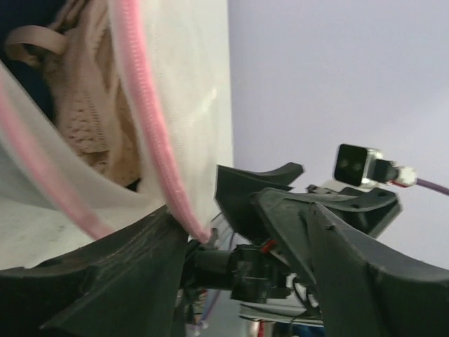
Query: Align with the laundry bag @ (23, 203): left or right?
Result: left
Query: Ignoring left-right and up-down, how far ahead of the fingers along the gripper's pointing direction is the laundry bag @ (23, 203) in mm? Digits only.
Result: 33
